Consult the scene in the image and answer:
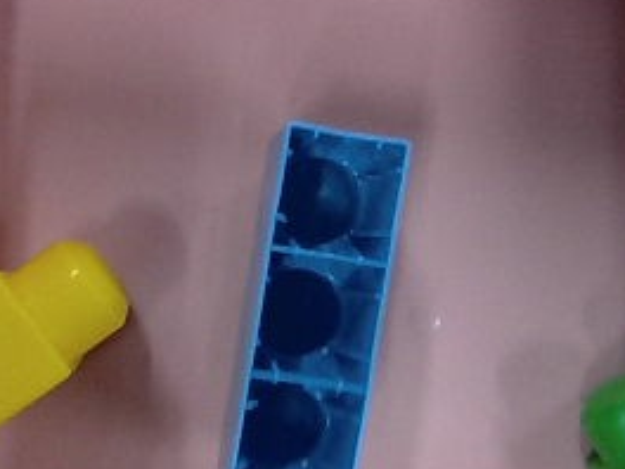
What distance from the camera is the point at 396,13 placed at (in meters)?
0.34

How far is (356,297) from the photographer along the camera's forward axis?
285 mm

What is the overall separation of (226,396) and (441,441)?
0.223 feet

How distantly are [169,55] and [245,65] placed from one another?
2.3 centimetres

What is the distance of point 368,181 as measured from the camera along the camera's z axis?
0.951 feet

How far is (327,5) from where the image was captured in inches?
13.08

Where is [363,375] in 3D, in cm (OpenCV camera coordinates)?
(1.3, 3.5, 27.5)

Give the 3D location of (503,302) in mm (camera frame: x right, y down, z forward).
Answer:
(58, 21, 342)

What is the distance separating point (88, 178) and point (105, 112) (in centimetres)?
2.0

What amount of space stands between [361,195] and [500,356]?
0.08 meters

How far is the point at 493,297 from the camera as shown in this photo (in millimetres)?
341

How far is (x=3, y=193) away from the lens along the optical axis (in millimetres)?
315

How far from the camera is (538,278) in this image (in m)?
0.34

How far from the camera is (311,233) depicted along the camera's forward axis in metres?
0.29

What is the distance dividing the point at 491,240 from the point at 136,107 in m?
0.12

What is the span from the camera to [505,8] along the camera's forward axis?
342 millimetres

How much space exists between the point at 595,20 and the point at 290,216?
0.12m

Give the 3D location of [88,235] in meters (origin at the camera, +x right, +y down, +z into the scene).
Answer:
(-0.066, 0.000, 0.319)
